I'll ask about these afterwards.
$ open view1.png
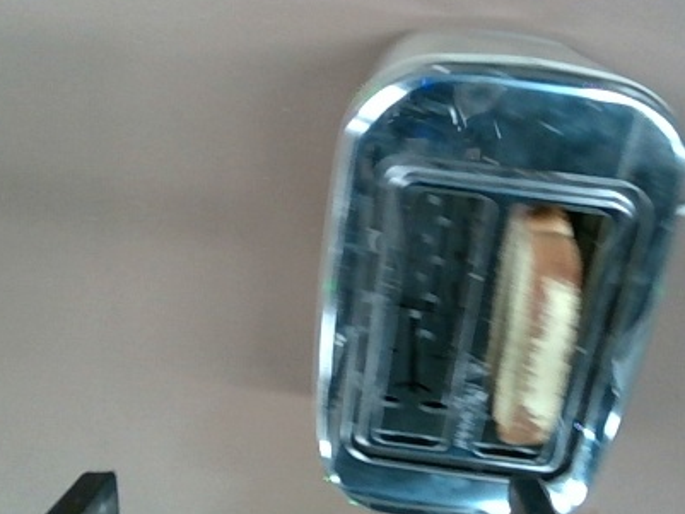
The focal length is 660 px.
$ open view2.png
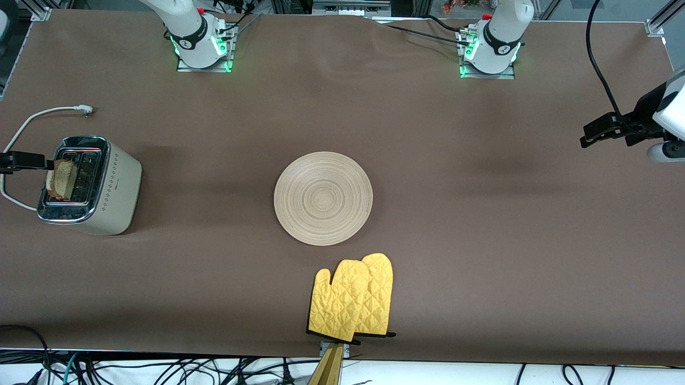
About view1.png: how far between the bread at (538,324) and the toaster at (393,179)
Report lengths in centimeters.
8.7

